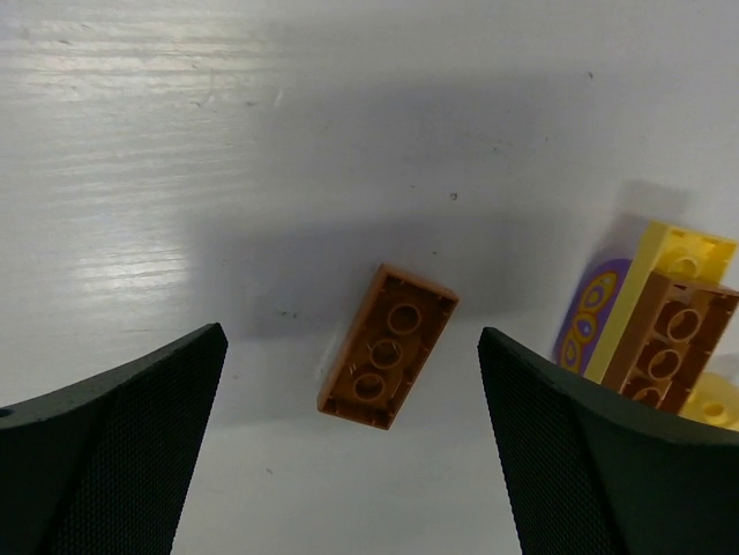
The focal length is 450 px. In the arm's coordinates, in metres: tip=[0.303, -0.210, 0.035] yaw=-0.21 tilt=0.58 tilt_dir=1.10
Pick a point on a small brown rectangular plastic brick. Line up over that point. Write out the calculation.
Small brown rectangular plastic brick: pixel (388, 347)
Where the gripper would land: (341, 302)
Error right in the picture ≈ 0.017 m
Error up in the picture ≈ -0.017 m
Picture right, in the arm's axes = (cos(yaw), sin(yaw)) = (cos(-0.21), sin(-0.21)) = (0.978, -0.208)
Picture up, in the arm's axes = (-sin(yaw), cos(yaw)) = (0.208, 0.978)
Move = error right × picture right + error up × picture up = 0.017 × (0.978, -0.208) + (-0.017) × (0.208, 0.978) = (0.013, -0.020) m
Target = tip + move = (0.303, -0.210) + (0.013, -0.020) = (0.316, -0.230) m
Length of the move = √(0.013² + (-0.020)²) = 0.024 m
Already lined up (within 0.02 m)? 0.024 ≥ 0.02, so no
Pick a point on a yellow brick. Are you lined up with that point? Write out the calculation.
Yellow brick: pixel (681, 257)
Where the gripper would land: (341, 302)
Error right in the picture ≈ 0.116 m
Error up in the picture ≈ 0.023 m
Picture right, in the arm's axes = (cos(yaw), sin(yaw)) = (cos(-0.21), sin(-0.21)) = (0.978, -0.208)
Picture up, in the arm's axes = (-sin(yaw), cos(yaw)) = (0.208, 0.978)
Move = error right × picture right + error up × picture up = 0.116 × (0.978, -0.208) + 0.023 × (0.208, 0.978) = (0.118, -0.002) m
Target = tip + move = (0.303, -0.210) + (0.118, -0.002) = (0.421, -0.212) m
Length of the move = √(0.118² + (-0.002)²) = 0.118 m
Lined up (within 0.02 m)? 0.118 ≥ 0.02, so no
